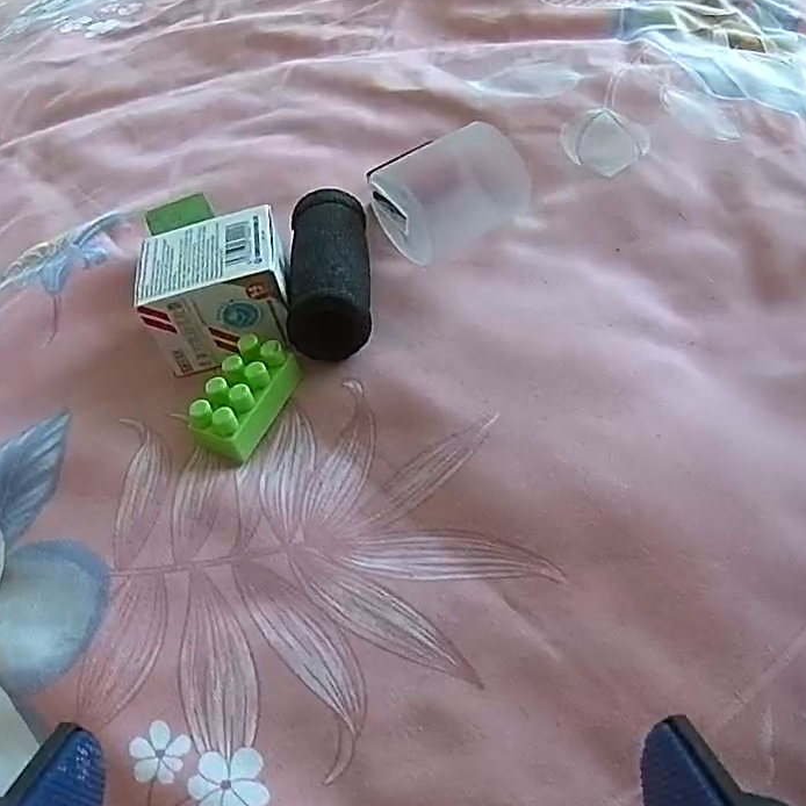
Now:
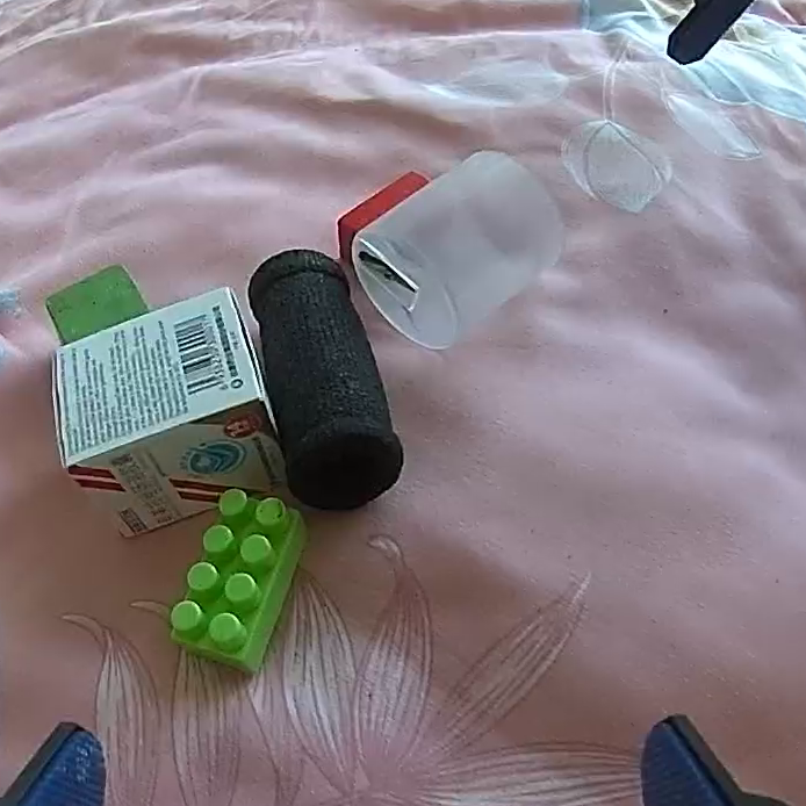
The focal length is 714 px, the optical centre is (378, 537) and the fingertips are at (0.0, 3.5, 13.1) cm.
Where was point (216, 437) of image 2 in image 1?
[241, 297]
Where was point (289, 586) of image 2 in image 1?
[280, 409]
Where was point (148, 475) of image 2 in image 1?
[193, 323]
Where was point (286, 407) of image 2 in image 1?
[293, 282]
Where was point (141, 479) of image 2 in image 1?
[188, 325]
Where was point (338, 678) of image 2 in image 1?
[301, 471]
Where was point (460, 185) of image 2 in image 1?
[450, 146]
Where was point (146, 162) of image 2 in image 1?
[239, 129]
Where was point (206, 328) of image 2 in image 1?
[246, 228]
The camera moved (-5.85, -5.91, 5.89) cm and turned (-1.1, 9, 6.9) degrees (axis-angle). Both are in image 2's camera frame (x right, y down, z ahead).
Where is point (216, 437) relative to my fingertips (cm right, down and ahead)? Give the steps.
In image 1: (241, 297)
Lens distortion: too large to triangulate
Estimated depth: about 17.8 cm
Right of the camera: about -4.2 cm
Down from the camera: about -2.6 cm
Offset = (right, down, depth) - fingertips = (-4.2, -2.6, 17.8) - (0.0, 3.5, 13.1) = (-4.2, -6.1, 4.7) cm
If I closed now, would that point be between the fingertips? no
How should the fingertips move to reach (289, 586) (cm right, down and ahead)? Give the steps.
In image 1: (280, 409)
Lens distortion: small
With the camera's turn undone = (280, 409) rotated by (1.1, -9, -6.9) degrees = (146, 410)
Shift in y = 410 - 586 = -176 px
Pixels from centre = 410 - 537 = -127 px
Depth = (focal length * move down - pixels from centre * move ahead) / shift = (714 * (-5.91) - (-127) * 5.89) / (-176) = (-4219.74 - (-748.03)) / (-176) = -3471.71 / (-176) = 19.7 cm
Right of the camera = (x - centre x) * depth / focal length = (289 - 378) * 19.7 / 714 = -2.5 cm
Down from the camera = (y - centre y) * depth / focal length = (586 - 537) * 19.7 / 714 = 1.4 cm
Offset = (right, down, depth) - fingertips = (-2.5, 1.4, 19.7) - (0.0, 3.5, 13.1) = (-2.5, -2.1, 6.6) cm
If I closed now, would that point be between the fingertips? no
